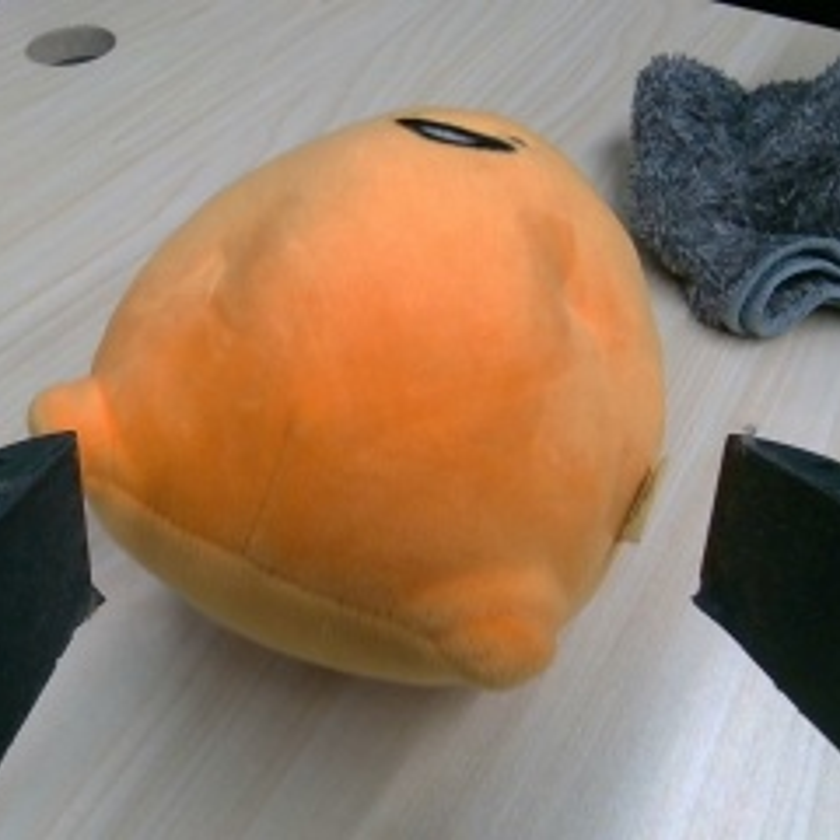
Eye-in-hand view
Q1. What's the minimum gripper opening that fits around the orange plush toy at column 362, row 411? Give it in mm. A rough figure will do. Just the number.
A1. 105

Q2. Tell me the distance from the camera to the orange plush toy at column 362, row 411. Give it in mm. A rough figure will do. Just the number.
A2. 109

